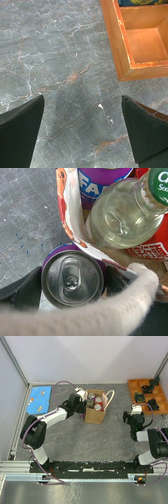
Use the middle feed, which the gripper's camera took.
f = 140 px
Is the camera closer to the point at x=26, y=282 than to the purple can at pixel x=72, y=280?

Yep.

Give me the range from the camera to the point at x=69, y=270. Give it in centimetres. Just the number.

11.7

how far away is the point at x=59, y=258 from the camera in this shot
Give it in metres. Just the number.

0.117

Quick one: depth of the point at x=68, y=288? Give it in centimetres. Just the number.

11.8

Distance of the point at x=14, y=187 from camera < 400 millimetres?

Yep.

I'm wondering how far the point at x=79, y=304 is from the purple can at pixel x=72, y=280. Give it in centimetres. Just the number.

2.3

